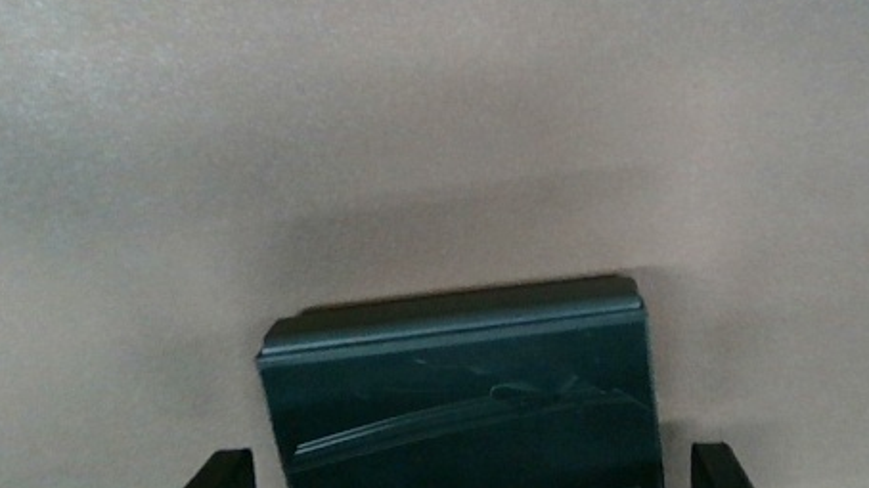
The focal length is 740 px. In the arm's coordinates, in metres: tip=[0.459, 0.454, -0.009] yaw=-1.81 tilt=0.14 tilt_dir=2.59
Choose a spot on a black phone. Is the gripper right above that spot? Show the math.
Black phone: pixel (469, 475)
Going straight down, the gripper lands at: (474, 460)
Gap right in the image: about 0.002 m
Gap up in the image: about 0.015 m, ignoring height (the point only appears below the landing spot because of the viewpoint)
Image right, in the arm's axes = (cos(yaw), sin(yaw)) = (cos(-1.81), sin(-1.81)) = (-0.237, -0.972)
Image up, in the arm's axes = (-sin(yaw), cos(yaw)) = (0.972, -0.237)
Move = gap right * image right + gap up * image up = 0.002 * (-0.237, -0.972) + 0.015 * (0.972, -0.237) = (0.014, -0.005) m
Goal = tip + move = (0.459, 0.454) + (0.014, -0.005) = (0.473, 0.449) m
Distance to move = sqrt(0.014^2 + (-0.005)^2) = 0.015 m
Lined up (within 0.02 m)? 0.015 < 0.02, so yes
